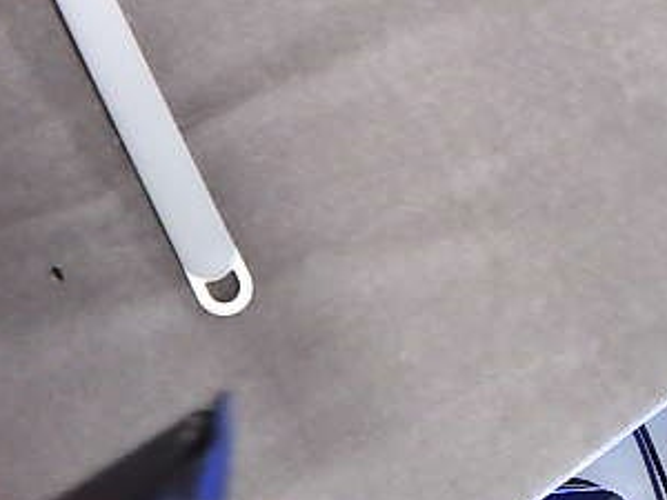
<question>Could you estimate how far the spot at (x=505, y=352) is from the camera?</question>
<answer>Its depth is about 365 mm.</answer>
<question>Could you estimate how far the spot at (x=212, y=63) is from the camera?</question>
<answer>Its depth is about 380 mm.</answer>
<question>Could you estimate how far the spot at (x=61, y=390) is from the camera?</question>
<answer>Its depth is about 331 mm.</answer>
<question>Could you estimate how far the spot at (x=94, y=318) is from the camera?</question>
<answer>Its depth is about 340 mm.</answer>
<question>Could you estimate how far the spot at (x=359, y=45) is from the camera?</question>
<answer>Its depth is about 394 mm.</answer>
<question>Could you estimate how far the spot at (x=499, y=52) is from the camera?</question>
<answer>Its depth is about 407 mm.</answer>
